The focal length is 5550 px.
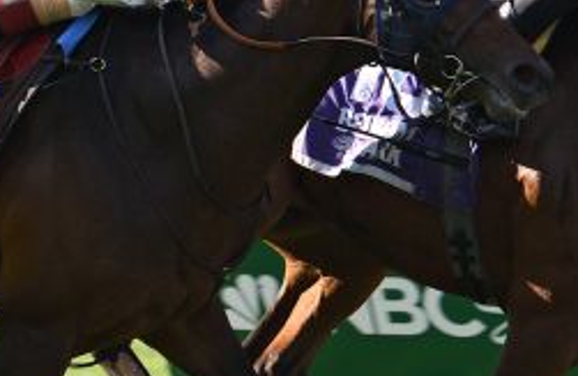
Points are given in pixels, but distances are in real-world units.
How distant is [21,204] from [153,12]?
2.21ft

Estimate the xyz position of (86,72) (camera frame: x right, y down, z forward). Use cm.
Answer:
(-48, -27, 1314)

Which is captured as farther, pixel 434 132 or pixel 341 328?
pixel 341 328

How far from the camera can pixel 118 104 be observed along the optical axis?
13.0 metres

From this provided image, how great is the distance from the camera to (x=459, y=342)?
17.0m

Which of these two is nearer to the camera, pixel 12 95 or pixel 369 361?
pixel 12 95

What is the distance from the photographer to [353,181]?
14213mm

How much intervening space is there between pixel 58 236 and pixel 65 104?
42cm

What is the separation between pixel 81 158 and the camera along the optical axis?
12887mm

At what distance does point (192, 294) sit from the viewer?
12906mm

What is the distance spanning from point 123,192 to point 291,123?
43cm

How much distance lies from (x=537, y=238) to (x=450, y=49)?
118cm

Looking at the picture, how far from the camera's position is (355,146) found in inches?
555

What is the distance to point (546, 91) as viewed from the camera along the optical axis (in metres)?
12.0

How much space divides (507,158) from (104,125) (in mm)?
1084

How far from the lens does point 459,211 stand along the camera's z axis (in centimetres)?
1361

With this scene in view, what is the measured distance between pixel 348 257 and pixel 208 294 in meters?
2.23

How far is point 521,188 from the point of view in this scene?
13381 millimetres

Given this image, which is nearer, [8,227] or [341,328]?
[8,227]

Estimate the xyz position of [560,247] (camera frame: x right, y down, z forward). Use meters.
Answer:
(0.65, 0.14, 13.18)

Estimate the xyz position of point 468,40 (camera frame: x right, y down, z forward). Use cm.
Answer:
(39, -32, 1219)
